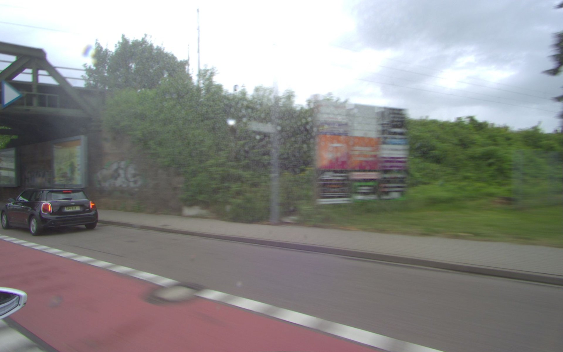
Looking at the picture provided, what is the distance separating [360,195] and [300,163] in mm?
5420

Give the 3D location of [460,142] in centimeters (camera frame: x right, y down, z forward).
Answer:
(1411, -295, 2271)

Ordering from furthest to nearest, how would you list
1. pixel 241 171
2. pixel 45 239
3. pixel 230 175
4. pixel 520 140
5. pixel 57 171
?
pixel 520 140 > pixel 57 171 > pixel 241 171 > pixel 230 175 > pixel 45 239

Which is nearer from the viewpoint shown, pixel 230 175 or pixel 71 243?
pixel 71 243

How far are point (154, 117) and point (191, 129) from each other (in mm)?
2429

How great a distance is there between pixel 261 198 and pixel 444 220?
6.09 metres

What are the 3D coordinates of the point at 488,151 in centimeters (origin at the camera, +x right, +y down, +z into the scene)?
(1443, -197, 2005)

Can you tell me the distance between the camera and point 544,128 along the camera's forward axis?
102 ft

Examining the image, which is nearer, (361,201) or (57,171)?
(361,201)

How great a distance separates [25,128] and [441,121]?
109ft

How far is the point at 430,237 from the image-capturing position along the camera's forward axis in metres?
7.19

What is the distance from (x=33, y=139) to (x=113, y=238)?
21460 mm

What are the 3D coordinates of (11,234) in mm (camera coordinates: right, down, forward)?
(-8159, 1549, 8689)

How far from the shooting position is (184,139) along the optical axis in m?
14.2

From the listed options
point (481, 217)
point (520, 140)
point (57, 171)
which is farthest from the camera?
point (520, 140)

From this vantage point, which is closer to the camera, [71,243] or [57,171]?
[71,243]

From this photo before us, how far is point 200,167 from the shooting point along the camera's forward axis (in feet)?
42.6

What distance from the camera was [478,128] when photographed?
27.1 meters

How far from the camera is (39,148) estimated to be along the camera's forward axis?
65.6ft

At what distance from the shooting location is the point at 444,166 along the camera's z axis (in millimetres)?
19038

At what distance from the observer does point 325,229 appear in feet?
27.7

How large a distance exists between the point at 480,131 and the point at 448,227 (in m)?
24.2

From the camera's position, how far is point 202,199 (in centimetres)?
1154
